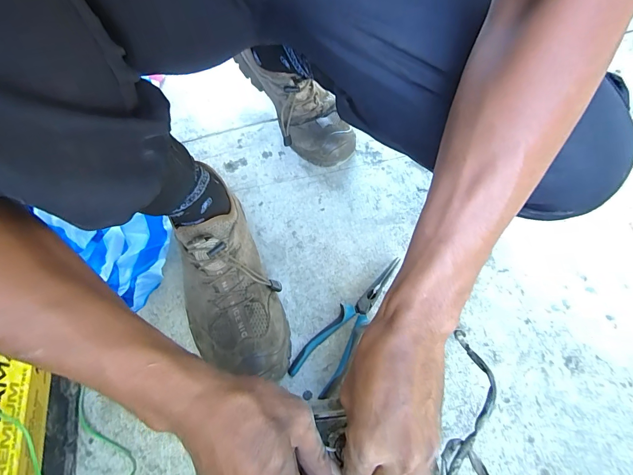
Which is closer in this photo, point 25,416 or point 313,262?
point 25,416

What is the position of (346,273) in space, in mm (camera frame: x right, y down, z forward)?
(41, 48, 453)

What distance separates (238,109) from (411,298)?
0.41 m

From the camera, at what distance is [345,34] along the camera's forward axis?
0.27 m

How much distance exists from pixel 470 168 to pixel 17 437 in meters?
0.45

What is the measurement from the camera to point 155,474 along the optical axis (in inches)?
14.02

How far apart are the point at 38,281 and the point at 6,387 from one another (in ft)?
0.64

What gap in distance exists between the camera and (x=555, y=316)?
0.41m

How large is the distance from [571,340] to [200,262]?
43.8cm

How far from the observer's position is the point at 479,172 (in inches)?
8.57

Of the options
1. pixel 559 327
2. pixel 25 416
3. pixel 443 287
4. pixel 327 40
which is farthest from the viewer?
pixel 559 327

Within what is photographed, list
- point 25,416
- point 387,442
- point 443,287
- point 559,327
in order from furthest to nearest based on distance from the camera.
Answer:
point 559,327 > point 25,416 > point 443,287 > point 387,442

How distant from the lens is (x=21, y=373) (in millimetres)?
329

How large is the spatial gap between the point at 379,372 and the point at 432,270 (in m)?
0.08

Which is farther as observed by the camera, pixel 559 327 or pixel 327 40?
pixel 559 327

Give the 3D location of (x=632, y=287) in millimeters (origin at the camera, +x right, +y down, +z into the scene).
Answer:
(392, 62, 415)

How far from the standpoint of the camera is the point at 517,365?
1.259 ft

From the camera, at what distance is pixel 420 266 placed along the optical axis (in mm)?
239

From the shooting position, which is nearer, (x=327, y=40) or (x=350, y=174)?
(x=327, y=40)

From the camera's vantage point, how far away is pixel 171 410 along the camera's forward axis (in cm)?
22.2

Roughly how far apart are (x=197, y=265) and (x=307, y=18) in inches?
10.58

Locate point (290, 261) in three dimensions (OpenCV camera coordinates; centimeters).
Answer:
(-3.7, 3.4, 46.7)

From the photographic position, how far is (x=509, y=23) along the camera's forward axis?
0.21m
